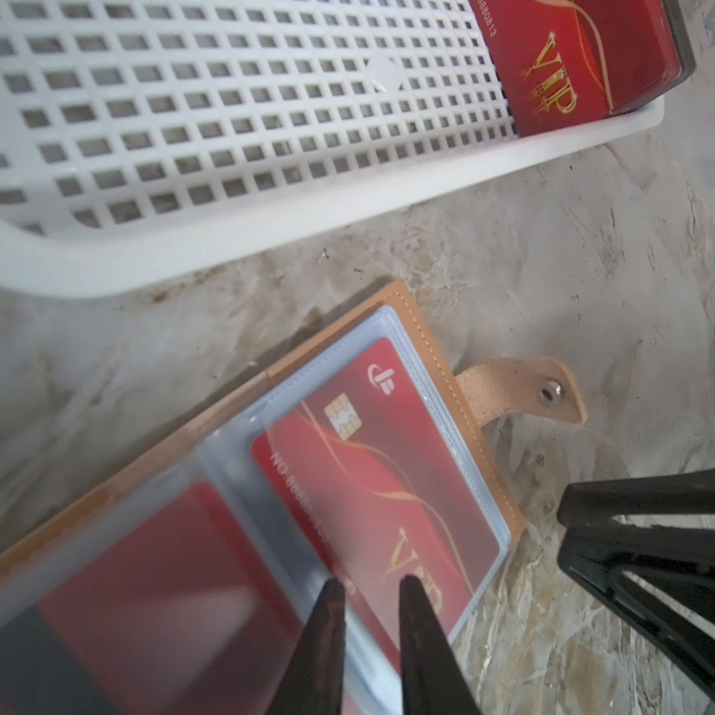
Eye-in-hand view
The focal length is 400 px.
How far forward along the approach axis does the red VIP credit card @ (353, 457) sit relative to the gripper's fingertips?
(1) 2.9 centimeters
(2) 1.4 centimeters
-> 1
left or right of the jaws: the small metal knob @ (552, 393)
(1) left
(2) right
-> 2
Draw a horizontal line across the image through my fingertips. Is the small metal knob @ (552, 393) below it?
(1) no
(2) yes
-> 1
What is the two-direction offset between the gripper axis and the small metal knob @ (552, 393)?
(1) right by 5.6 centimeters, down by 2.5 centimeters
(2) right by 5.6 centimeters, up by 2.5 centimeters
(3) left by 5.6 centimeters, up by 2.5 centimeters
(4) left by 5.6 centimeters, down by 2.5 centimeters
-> 2
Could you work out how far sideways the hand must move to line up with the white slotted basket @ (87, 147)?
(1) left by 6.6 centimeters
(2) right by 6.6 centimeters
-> 1
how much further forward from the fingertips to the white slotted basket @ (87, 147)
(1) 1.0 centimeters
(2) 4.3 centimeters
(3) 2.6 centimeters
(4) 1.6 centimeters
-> 2
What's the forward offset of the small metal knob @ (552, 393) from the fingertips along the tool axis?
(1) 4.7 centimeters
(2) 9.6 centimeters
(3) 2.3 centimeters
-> 1
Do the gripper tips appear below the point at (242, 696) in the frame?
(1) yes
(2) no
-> 2
